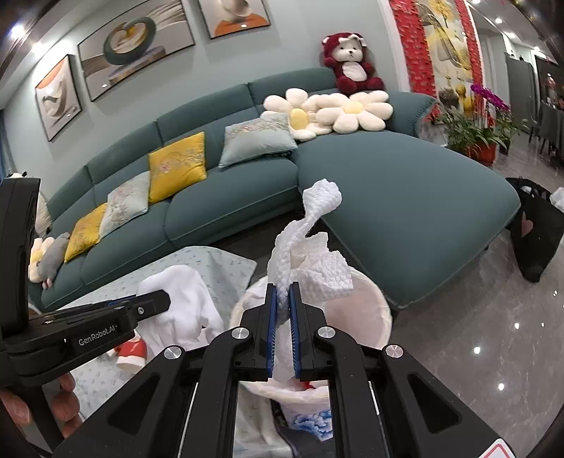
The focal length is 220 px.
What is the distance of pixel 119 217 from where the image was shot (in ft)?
3.287

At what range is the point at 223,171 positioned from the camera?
3.585ft

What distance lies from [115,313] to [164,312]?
68 millimetres

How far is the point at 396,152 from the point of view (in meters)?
0.777

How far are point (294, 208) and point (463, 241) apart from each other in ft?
2.638

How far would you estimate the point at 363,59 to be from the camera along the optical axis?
1255 mm

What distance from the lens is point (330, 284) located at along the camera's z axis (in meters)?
0.127

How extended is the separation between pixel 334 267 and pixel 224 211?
88.2 centimetres

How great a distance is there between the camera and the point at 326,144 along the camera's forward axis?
1036mm

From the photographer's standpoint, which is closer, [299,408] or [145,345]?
[299,408]

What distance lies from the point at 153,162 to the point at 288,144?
2.884 feet

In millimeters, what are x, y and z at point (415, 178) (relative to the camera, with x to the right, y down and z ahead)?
(442, -196, 615)

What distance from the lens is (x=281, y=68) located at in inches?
52.81

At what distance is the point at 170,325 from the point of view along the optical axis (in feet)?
0.474

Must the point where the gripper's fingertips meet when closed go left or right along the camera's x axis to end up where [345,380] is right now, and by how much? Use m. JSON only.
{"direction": "right", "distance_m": 0.018}

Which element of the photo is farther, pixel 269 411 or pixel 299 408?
pixel 269 411

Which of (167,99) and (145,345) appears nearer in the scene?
(145,345)

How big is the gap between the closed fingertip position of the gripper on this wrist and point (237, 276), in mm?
510

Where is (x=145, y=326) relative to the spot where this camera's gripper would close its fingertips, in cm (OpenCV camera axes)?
(-10.8, 3.3, 0.6)

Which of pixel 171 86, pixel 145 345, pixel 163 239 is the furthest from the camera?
pixel 171 86

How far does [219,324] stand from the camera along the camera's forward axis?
0.172 meters

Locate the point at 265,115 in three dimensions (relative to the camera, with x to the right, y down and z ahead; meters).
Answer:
(-0.111, -0.771, 1.229)

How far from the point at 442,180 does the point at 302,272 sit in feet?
2.359

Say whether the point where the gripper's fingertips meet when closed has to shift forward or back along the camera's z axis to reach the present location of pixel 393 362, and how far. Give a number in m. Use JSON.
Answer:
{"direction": "back", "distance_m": 0.070}

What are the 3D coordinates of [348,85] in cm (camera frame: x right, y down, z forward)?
(48.5, -113.1, 130.0)

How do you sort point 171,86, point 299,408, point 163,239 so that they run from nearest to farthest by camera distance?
point 299,408
point 163,239
point 171,86

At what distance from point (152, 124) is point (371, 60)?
1.748m
